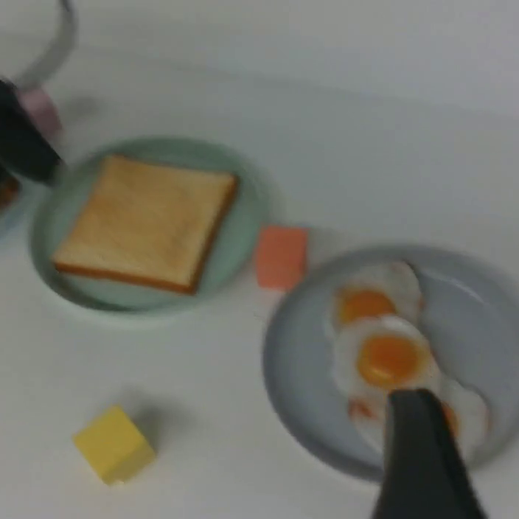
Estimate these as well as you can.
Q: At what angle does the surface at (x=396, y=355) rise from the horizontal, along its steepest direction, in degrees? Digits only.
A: 6
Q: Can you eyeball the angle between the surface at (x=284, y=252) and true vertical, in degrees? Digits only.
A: 86
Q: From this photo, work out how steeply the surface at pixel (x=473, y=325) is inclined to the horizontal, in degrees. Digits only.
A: 4
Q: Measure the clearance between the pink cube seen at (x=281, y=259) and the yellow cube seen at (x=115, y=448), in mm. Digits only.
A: 140
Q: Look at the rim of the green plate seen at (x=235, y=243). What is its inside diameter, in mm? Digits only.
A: 175
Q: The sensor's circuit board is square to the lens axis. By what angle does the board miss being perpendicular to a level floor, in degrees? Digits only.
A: 53
